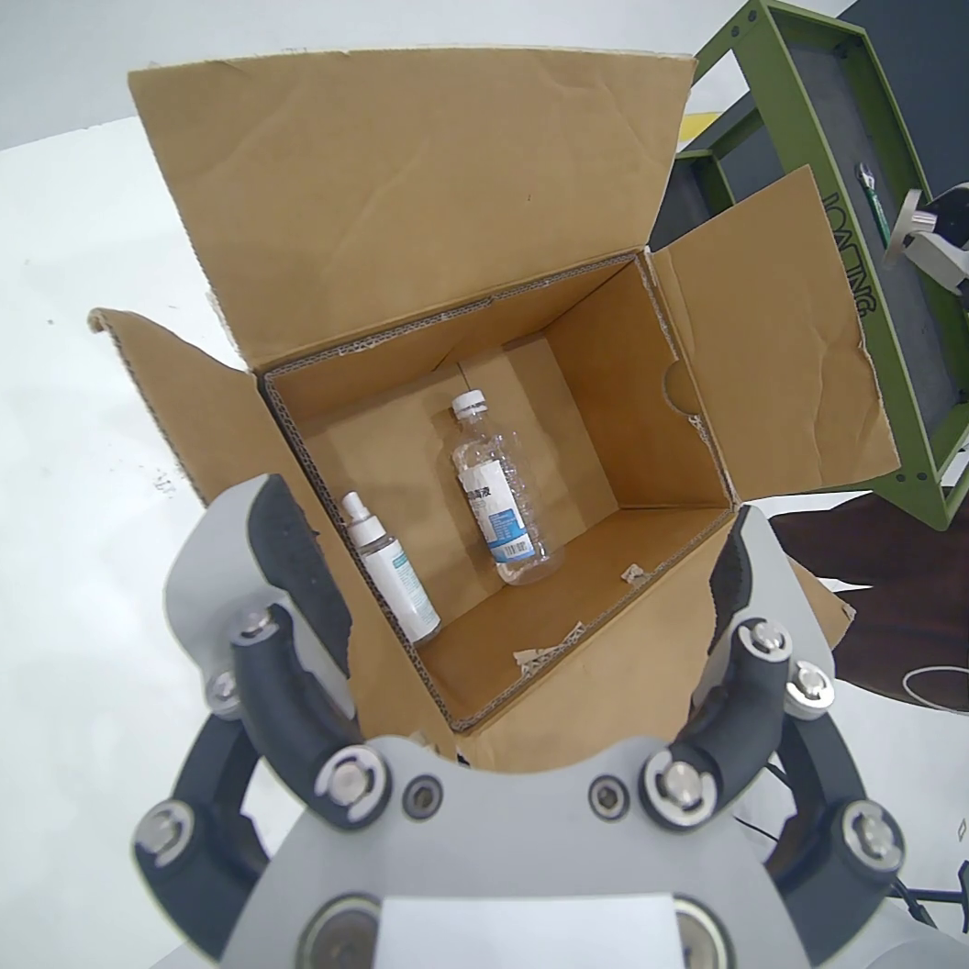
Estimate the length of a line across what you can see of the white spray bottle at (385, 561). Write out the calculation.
Real size ≈ 13.8 cm
Edges: (349, 492), (426, 638)
Size in the image = √((426 − 349)² + (638 − 492)²) = 165 px
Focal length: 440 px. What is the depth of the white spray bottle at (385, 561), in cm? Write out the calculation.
Distance = focal length × real size / size in the image = 440 × 13.8 / 165 = 36.8 cm
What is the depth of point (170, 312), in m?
0.332
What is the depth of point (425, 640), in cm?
39.3
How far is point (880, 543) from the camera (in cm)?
74.7
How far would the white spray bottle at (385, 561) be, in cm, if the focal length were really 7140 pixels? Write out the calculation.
Distance = focal length × real size / size in the image = 7140 × 13.8 / 165 = 597.2 cm
